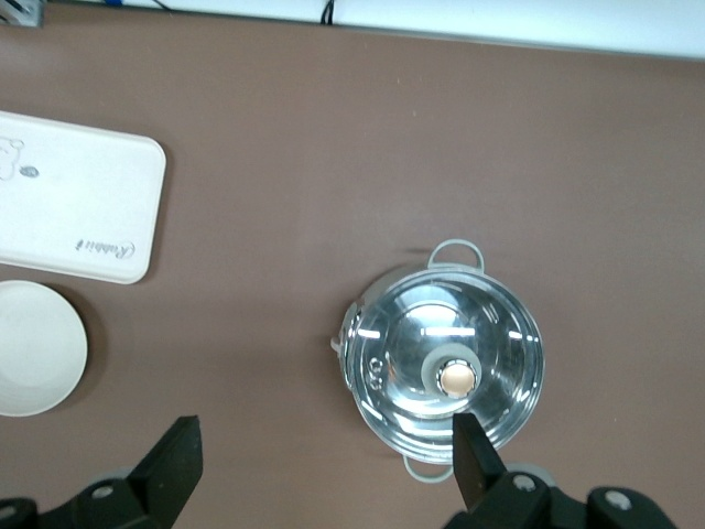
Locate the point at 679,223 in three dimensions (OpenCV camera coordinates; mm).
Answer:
(507, -67, 661)

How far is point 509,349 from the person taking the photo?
570mm

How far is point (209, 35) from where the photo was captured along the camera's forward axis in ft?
2.104

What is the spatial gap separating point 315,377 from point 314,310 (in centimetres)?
10.4

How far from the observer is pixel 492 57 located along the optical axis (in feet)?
2.135

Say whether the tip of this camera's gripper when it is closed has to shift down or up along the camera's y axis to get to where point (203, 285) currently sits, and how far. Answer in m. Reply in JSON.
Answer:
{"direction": "up", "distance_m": 0.030}

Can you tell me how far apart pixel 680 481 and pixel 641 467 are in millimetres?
65

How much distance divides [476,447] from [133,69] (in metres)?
0.726

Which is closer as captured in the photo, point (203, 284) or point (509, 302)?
point (509, 302)

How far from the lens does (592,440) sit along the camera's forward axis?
66.6cm

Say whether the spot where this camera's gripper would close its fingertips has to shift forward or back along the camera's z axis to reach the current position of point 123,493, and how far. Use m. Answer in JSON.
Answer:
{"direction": "back", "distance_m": 0.061}

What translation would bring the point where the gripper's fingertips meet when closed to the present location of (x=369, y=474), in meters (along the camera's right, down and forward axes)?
(0.033, 0.264, 0.496)

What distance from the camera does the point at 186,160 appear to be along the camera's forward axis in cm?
64.4

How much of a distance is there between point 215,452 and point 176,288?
0.260m

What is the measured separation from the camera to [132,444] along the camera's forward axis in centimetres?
65.1

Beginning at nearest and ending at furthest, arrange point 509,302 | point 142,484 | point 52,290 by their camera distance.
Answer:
point 142,484
point 509,302
point 52,290

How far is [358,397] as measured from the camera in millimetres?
523

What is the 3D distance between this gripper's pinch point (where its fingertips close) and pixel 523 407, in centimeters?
45.7

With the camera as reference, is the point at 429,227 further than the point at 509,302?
Yes

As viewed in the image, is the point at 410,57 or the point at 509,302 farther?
the point at 410,57

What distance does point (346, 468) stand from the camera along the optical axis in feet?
2.161

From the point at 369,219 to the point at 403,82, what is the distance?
0.217 metres

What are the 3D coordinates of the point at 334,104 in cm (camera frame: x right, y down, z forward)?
(-3.2, -24.7, 64.7)

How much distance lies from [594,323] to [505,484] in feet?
2.140

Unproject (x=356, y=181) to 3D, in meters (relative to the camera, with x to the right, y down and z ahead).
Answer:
(0.002, -0.129, 0.650)

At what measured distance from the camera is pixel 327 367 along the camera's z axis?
0.655 meters

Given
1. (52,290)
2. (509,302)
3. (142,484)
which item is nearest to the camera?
(142,484)
